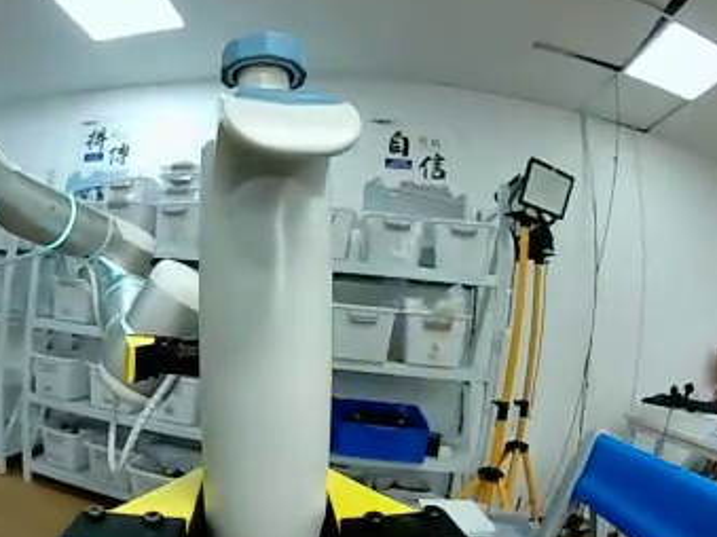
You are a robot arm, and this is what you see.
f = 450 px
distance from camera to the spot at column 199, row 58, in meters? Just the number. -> 2.42
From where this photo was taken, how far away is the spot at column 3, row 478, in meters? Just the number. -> 1.67
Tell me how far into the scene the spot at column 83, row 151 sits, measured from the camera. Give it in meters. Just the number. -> 2.56
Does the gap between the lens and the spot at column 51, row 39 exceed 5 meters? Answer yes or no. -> No.
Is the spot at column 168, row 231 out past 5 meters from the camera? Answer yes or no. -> No.
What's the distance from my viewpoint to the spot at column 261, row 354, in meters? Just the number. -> 0.07
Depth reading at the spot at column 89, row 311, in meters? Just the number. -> 1.96
